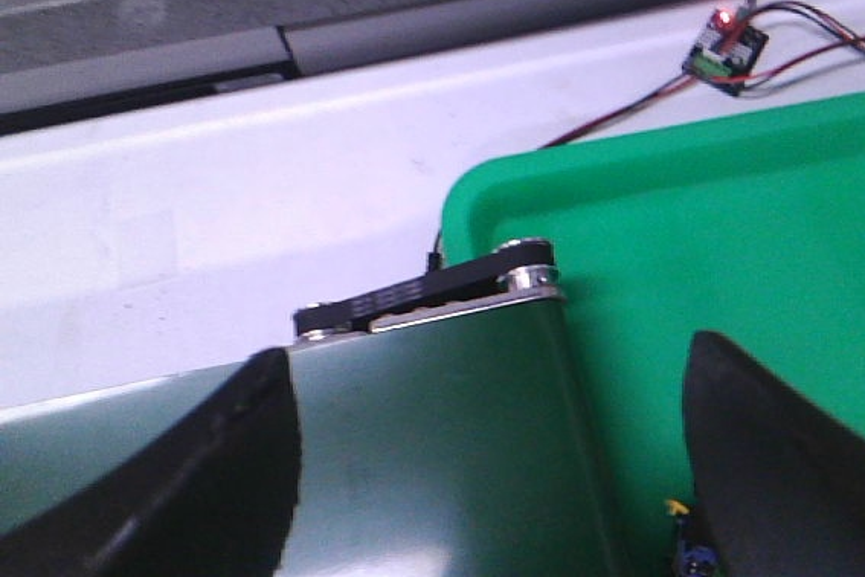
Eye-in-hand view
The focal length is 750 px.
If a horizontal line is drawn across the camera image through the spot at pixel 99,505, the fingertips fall above it.
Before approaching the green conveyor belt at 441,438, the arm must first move 1.9cm to the left and 11.2cm down.
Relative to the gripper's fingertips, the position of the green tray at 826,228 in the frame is higher.
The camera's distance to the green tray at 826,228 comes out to 38.1cm.
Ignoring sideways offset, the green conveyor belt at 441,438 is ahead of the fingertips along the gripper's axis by 13.1cm.
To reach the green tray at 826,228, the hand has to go right.
